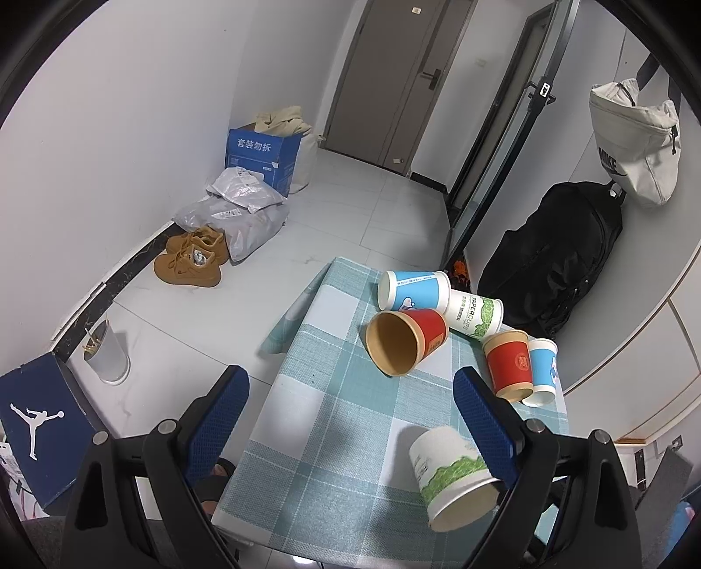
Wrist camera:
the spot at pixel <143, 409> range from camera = 0.495 m
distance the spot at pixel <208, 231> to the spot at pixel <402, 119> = 1.961 m
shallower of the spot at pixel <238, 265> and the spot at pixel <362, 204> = the spot at pixel <238, 265>
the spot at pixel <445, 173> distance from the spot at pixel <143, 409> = 2.610 m
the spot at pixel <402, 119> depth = 1.946 m
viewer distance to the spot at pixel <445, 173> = 2.180 m
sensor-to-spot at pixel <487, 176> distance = 1.116 m
